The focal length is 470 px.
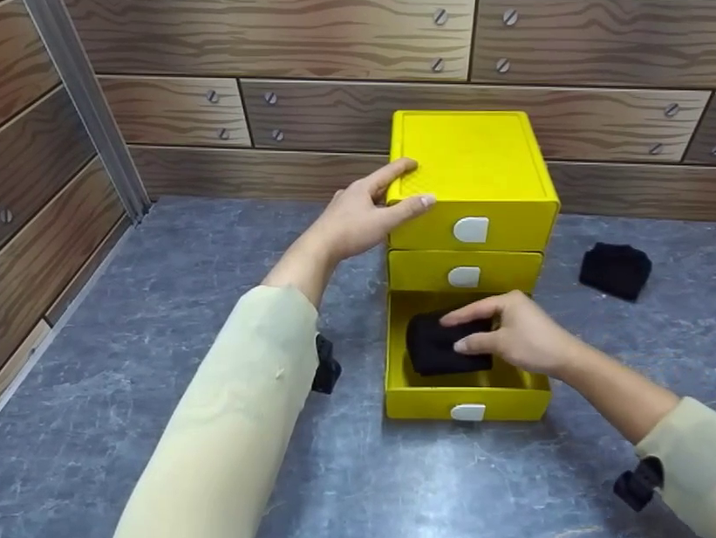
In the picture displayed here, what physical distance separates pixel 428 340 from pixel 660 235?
1.636ft

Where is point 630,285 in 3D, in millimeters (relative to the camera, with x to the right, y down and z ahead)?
(404, 25, 682)

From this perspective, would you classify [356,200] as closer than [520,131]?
Yes

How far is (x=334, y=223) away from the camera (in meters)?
0.467

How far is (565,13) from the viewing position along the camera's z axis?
59.5 cm

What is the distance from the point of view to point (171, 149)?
0.846 metres

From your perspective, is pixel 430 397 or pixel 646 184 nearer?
pixel 430 397

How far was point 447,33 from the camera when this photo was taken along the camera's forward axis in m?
0.636

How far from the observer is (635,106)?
670 millimetres

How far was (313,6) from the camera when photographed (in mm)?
643

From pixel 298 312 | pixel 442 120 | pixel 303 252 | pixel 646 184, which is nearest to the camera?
pixel 298 312

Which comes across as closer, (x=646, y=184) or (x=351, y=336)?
(x=351, y=336)

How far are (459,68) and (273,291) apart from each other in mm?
460

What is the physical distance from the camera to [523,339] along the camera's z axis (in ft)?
1.544

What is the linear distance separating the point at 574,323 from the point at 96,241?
78.8 centimetres

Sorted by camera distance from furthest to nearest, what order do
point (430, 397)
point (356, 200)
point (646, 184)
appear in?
point (646, 184), point (430, 397), point (356, 200)

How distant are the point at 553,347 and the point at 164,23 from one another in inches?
26.75

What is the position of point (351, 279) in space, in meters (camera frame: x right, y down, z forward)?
(-0.010, 0.017, 0.736)

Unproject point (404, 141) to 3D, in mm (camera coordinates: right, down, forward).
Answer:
(58, -162, 590)

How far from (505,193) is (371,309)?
0.272 metres

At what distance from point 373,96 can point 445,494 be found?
550mm

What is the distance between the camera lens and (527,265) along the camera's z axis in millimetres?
559

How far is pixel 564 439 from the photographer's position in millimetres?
542
